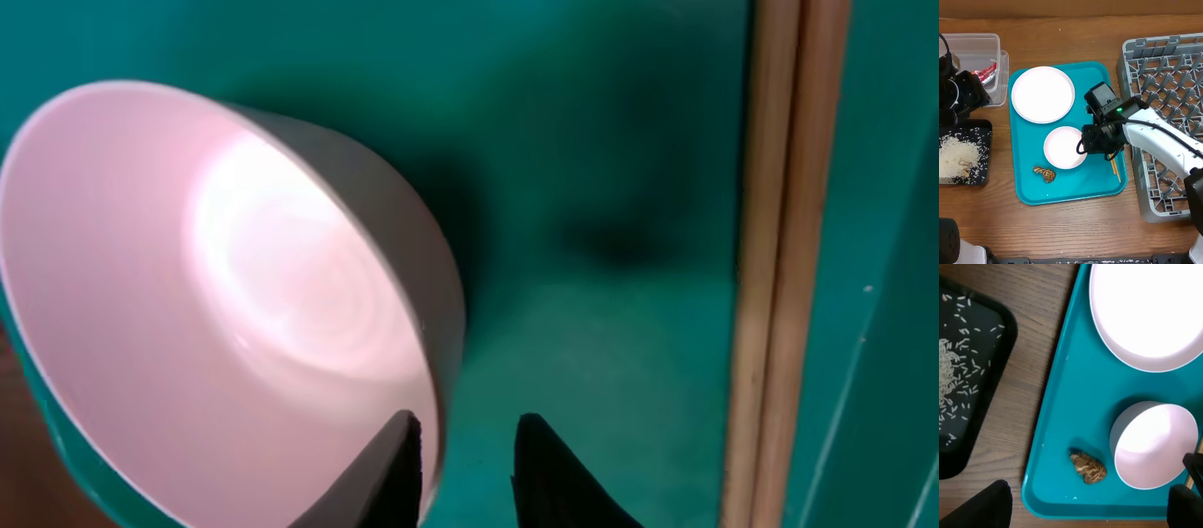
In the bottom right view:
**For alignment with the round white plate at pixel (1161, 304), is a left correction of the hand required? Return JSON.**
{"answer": false}

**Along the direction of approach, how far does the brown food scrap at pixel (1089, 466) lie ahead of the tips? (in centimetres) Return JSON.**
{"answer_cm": 19.5}

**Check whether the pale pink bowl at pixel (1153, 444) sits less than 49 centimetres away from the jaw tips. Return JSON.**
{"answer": true}

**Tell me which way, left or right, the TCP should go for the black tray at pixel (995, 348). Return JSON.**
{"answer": "left"}

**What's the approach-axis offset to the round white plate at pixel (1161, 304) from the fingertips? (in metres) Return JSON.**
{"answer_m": 0.268}

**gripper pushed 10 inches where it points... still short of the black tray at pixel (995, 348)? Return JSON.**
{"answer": false}

